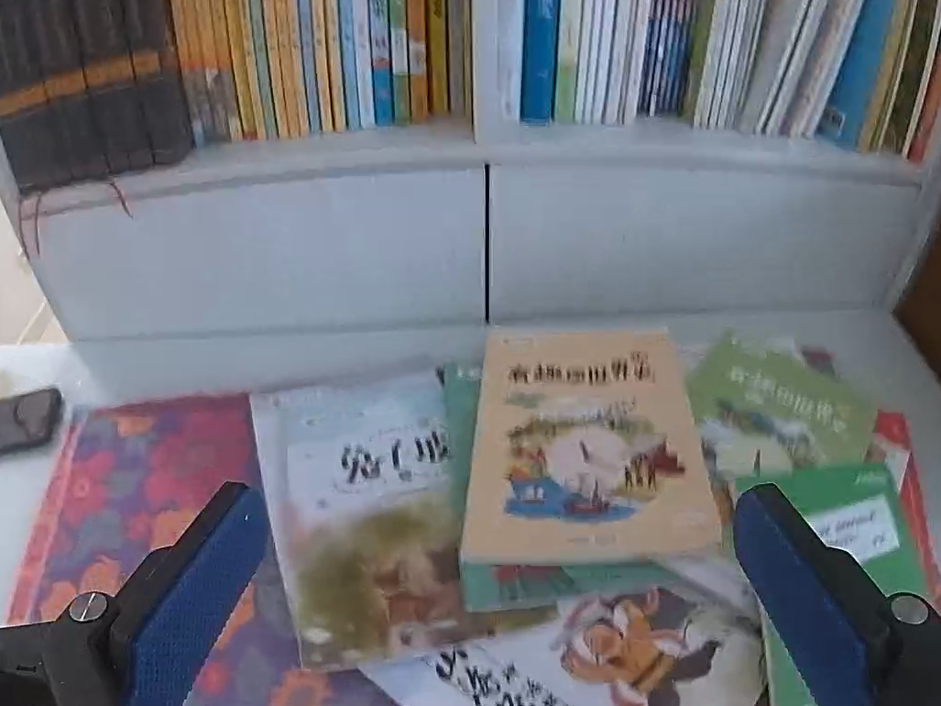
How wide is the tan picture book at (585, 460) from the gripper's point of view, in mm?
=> 170 mm
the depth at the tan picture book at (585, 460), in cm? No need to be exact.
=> 40 cm
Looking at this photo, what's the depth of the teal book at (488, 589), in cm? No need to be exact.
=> 32 cm
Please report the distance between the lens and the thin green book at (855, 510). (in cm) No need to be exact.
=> 35 cm
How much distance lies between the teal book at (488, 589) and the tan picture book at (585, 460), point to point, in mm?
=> 121 mm
